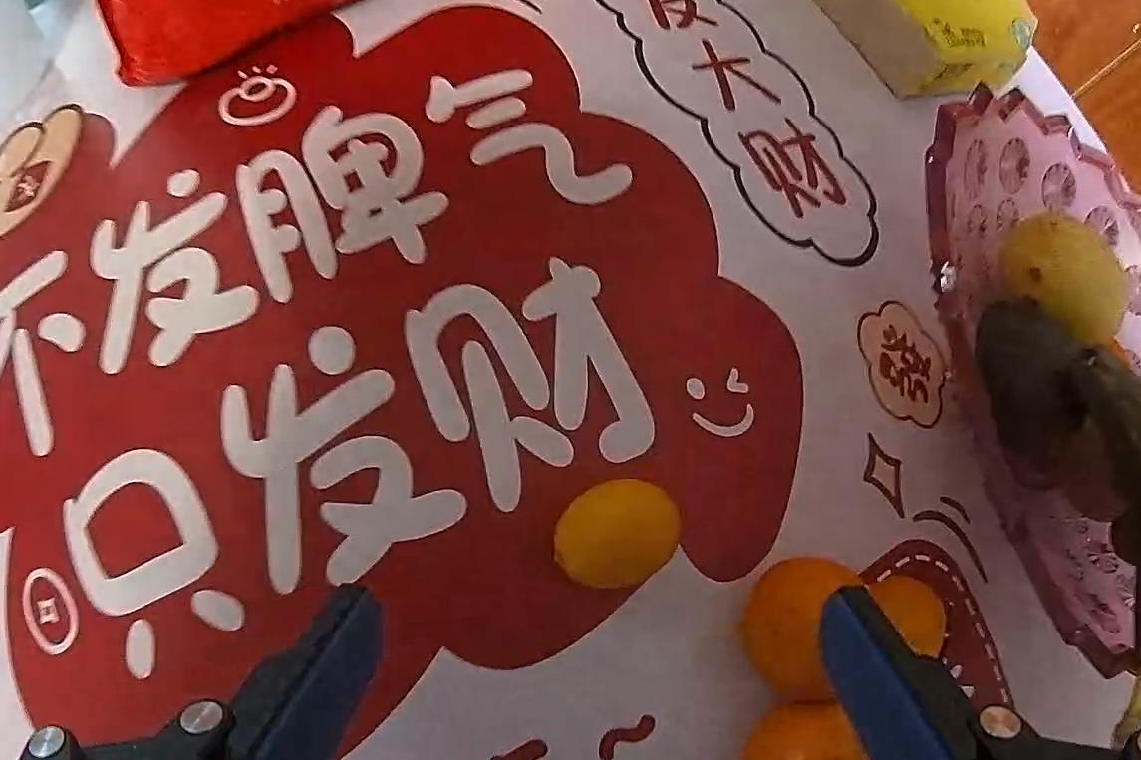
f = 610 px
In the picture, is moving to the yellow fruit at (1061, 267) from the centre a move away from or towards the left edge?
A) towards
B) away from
B) away from
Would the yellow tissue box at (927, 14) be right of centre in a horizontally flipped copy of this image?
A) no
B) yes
A) no
